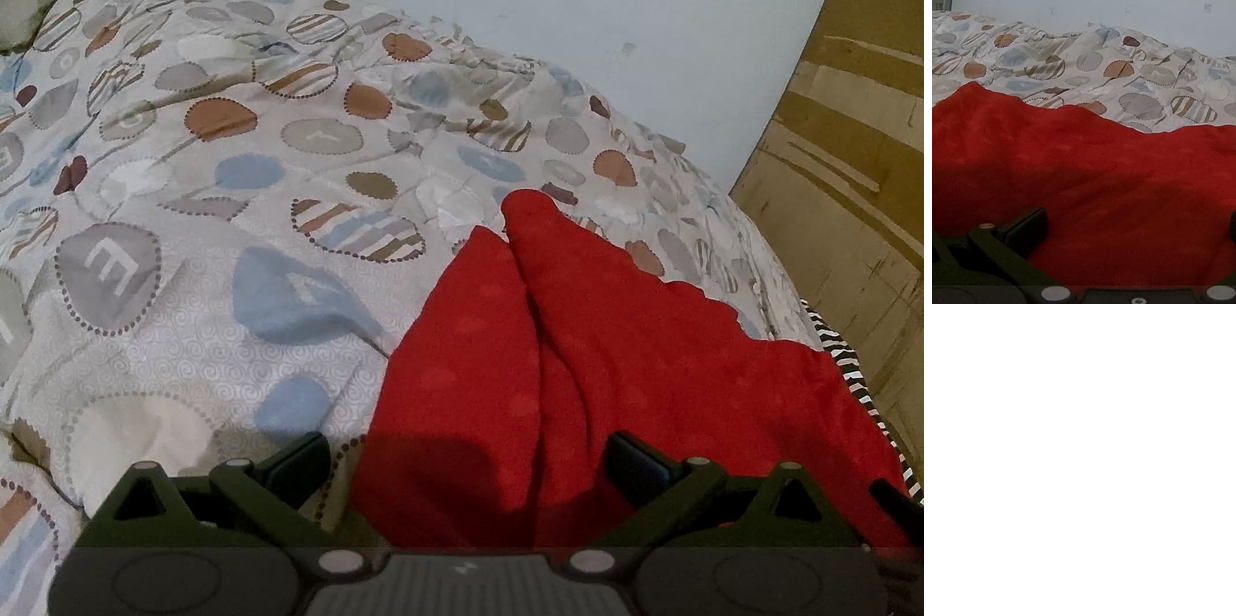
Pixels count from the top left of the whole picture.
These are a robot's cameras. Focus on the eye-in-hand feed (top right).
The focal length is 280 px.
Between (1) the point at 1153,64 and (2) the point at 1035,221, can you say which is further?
(1) the point at 1153,64

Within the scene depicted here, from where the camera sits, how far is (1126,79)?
0.497 meters

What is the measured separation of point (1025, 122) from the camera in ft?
0.902

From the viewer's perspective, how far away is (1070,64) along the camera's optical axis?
0.569 m

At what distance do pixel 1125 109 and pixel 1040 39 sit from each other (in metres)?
0.326

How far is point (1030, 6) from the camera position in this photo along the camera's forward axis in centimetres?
149.5

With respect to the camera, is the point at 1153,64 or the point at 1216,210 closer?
the point at 1216,210

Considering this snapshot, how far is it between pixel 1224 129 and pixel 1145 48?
43.2 centimetres

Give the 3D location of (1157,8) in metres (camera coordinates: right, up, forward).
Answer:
(0.347, 0.735, 1.275)

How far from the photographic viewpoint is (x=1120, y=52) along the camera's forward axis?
1.911ft

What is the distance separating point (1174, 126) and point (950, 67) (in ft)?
1.515

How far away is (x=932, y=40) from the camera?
63.6 cm

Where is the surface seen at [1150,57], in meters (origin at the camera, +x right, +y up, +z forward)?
(0.139, 0.206, 0.581)

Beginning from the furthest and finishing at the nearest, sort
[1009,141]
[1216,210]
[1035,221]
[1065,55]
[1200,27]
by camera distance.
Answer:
[1200,27] > [1065,55] > [1009,141] > [1216,210] > [1035,221]

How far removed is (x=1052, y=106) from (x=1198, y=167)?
0.255m

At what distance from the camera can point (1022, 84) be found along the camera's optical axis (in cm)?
49.8

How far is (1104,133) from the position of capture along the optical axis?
279mm

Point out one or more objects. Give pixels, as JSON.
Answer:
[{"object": "cloth", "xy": [1098, 171]}]
